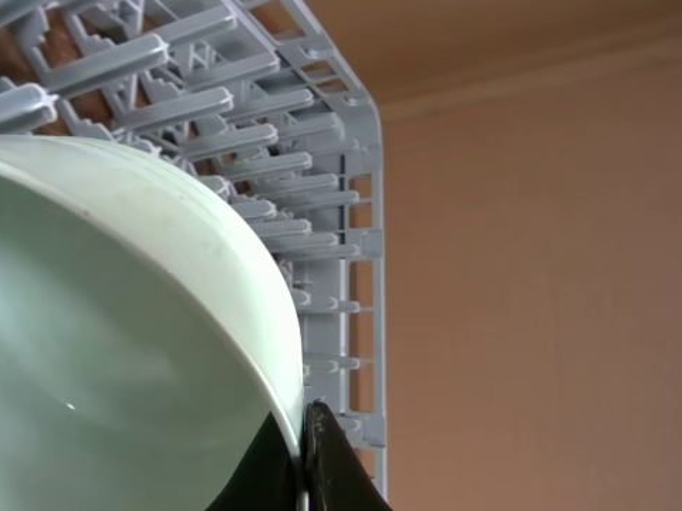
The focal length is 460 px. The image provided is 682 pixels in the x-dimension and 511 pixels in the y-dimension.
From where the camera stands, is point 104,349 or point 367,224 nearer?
point 104,349

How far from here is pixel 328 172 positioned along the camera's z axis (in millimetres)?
508

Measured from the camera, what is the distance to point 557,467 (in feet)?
1.853

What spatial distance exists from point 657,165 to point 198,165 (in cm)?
53.8

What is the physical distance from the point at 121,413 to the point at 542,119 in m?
0.639

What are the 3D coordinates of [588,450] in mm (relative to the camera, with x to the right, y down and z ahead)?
(284, 225, 557)

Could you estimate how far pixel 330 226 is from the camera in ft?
1.650

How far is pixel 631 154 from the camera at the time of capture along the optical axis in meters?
0.593

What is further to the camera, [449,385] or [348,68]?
[449,385]

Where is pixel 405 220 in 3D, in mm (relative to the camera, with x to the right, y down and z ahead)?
(90, -50, 669)

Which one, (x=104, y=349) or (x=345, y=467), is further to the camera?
(x=104, y=349)

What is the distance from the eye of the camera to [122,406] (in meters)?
0.140

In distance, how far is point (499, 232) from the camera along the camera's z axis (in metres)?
0.627

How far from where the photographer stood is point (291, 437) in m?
0.073

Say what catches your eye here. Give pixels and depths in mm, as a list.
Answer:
- pale green bowl (33, 327): 131 mm

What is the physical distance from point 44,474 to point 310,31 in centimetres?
35.2

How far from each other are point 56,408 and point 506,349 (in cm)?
55.6

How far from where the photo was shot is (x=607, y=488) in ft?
1.788
